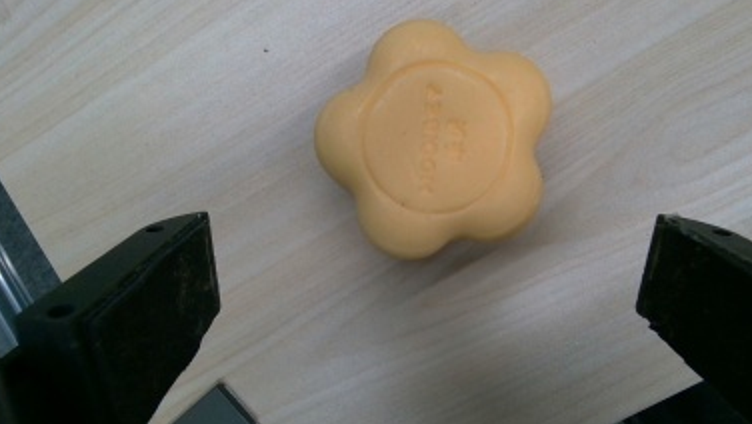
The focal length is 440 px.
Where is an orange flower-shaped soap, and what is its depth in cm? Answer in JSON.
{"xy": [429, 133], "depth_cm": 11.1}
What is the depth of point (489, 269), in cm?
14.8
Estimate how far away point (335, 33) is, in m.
0.145
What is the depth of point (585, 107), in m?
0.142
